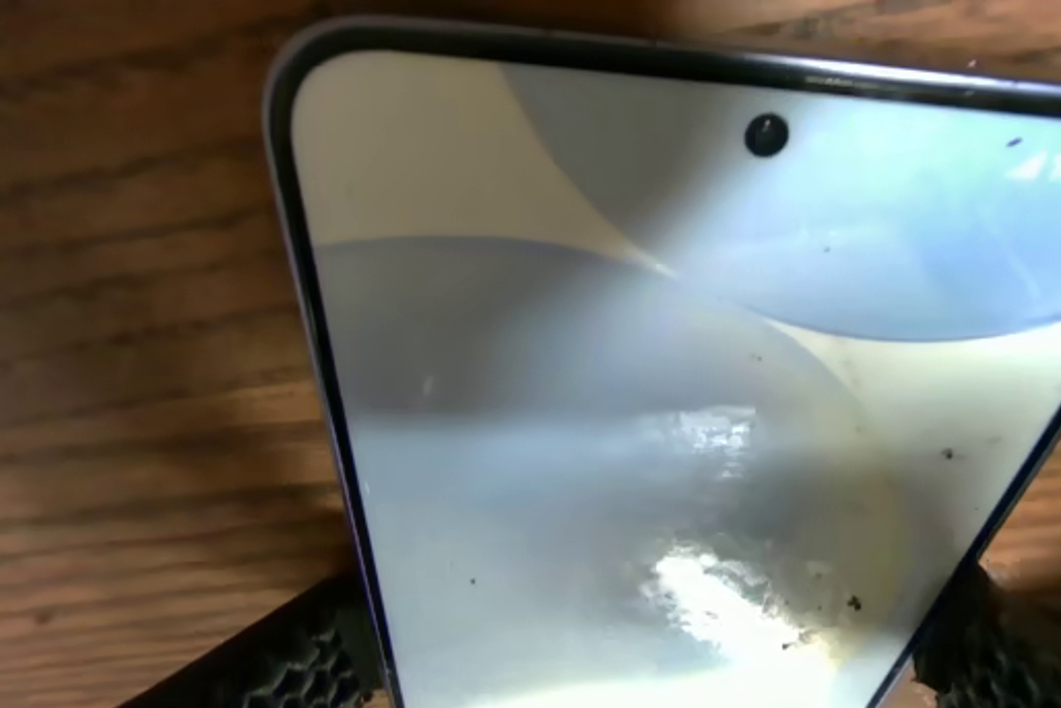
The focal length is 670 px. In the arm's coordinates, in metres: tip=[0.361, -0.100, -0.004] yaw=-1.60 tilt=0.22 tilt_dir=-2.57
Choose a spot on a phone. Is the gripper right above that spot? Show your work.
Phone: pixel (727, 290)
Spot straight below the gripper: (618, 609)
Offset right in the image ≈ 0.009 m
Offset up in the image ≈ 0.054 m
Image right, in the arm's axes = (cos(yaw), sin(yaw)) = (cos(-1.60), sin(-1.60)) = (-0.029, -1.000)
Image up, in the arm's axes = (-sin(yaw), cos(yaw)) = (1.000, -0.029)
Move = offset right · image right + offset up · image up = 0.009 · (-0.029, -1.000) + 0.054 · (1.000, -0.029) = (0.054, -0.011) m
Target = tip + move = (0.361, -0.100) + (0.054, -0.011) = (0.415, -0.111) m
Length of the move = √(0.054² + (-0.011)²) = 0.055 m
Lined up (within 0.02 m)? 0.055 ≥ 0.02, so no
